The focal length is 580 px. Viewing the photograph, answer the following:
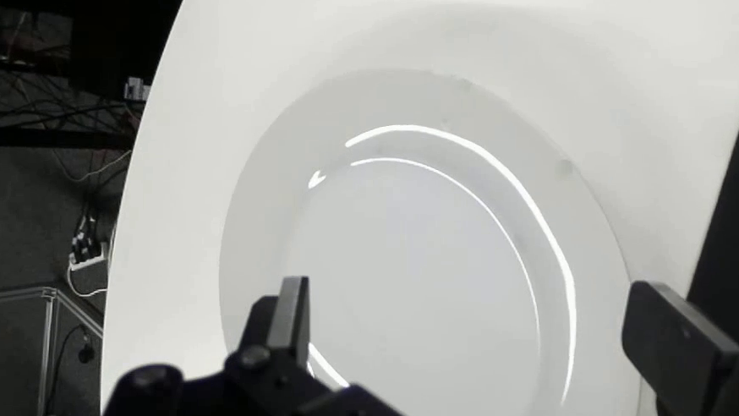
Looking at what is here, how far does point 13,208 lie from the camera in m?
2.54

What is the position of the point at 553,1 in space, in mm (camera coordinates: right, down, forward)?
(78, -88, 253)

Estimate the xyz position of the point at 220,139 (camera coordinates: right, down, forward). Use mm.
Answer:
(-104, -48, 401)

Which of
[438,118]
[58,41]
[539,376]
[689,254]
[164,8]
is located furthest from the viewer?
[58,41]

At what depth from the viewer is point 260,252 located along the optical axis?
374mm

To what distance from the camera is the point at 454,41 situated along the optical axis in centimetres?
28.3

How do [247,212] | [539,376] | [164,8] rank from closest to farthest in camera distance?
[539,376] → [247,212] → [164,8]

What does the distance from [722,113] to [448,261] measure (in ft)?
0.42

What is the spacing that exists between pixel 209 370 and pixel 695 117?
0.35 m

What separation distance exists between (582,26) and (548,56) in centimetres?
1.8

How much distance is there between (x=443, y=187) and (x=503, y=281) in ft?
0.18

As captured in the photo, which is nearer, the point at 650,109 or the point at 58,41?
the point at 650,109

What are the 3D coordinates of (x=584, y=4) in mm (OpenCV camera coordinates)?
(89, -84, 245)

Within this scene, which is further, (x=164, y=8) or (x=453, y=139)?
(x=164, y=8)

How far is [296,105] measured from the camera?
0.35 m

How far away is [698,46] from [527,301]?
12.1cm

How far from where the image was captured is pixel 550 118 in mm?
256

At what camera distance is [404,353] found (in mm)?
304

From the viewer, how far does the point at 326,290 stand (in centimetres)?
32.9

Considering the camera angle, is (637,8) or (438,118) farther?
(438,118)

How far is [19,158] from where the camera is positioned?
2.47 meters

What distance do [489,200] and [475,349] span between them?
0.07 metres

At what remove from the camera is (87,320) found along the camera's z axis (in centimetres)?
203.6
